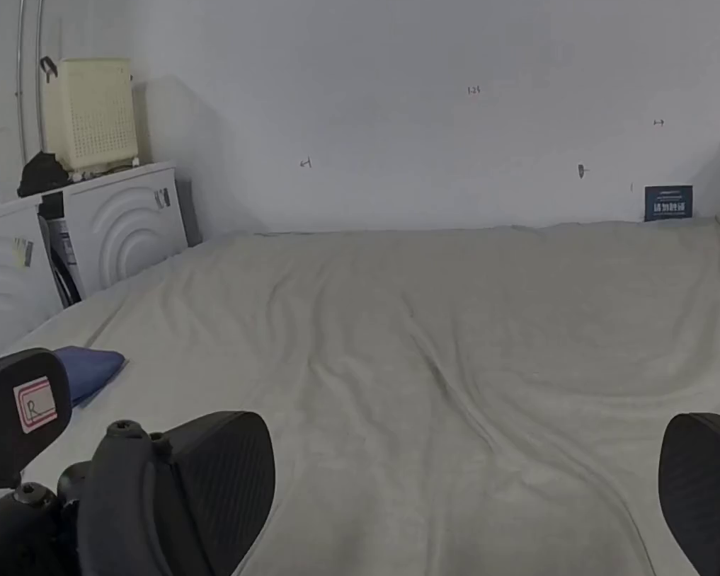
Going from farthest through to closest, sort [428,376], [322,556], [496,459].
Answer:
[428,376]
[496,459]
[322,556]

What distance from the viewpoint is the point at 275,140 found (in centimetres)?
148.1

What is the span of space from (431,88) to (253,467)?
1.315 m

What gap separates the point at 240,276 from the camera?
1097mm

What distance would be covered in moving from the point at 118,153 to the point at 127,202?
358 millimetres

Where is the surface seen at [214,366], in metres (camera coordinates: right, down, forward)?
(-0.257, 0.140, 0.686)

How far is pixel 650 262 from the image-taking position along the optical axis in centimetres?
74.5

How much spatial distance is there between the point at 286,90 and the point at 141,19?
1.024 meters

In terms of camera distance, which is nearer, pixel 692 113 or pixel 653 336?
pixel 653 336

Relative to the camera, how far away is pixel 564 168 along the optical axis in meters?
1.120

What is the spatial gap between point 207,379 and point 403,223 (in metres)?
0.935

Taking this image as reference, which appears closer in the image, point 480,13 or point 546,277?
point 546,277

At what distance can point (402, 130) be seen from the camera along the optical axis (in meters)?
1.280

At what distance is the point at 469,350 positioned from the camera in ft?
2.002

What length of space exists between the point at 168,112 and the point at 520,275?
169.0cm

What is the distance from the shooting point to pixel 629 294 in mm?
643

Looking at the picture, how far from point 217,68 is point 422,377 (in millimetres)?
1522

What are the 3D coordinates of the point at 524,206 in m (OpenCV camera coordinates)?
(0.533, -0.262, 1.217)

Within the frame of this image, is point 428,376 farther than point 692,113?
No

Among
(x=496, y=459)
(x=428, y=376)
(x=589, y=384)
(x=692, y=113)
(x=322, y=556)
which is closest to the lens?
(x=322, y=556)

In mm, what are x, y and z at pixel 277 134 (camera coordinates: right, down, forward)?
(-339, -572, 1469)

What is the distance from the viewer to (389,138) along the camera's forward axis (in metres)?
1.308

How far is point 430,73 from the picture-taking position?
3.839 feet
